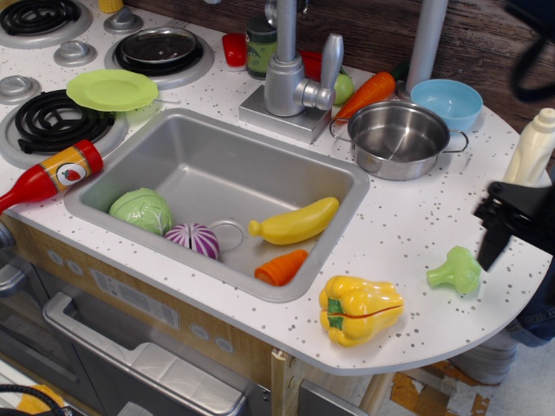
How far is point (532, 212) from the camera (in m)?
0.331
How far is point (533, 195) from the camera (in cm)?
34.0
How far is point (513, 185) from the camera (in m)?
0.343
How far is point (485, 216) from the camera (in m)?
0.356
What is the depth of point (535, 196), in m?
0.339
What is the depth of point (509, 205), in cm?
33.5
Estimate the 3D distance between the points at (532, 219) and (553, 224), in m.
0.012
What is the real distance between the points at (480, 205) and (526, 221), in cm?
3.1
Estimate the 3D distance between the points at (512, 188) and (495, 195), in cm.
1.5
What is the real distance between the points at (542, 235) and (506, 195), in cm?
3.8
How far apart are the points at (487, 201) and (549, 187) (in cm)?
4.0
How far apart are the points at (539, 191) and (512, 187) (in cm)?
1.8
